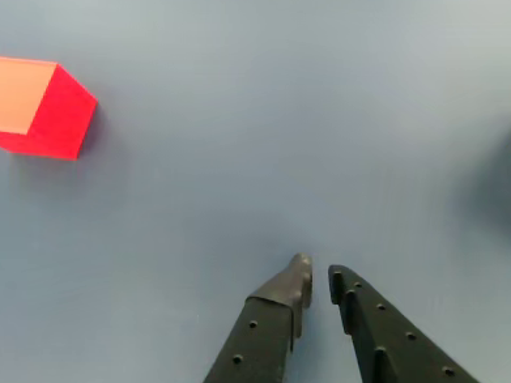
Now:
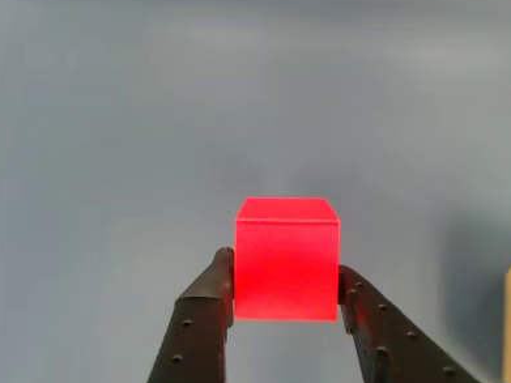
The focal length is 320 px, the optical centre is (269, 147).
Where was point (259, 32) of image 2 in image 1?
out of view
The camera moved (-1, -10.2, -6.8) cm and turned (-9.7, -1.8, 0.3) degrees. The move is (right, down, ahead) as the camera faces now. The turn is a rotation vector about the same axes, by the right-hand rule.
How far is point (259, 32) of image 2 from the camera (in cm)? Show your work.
Same point in image 1: out of view, so can't triangulate
Estimated depth ≈ 24.0 cm
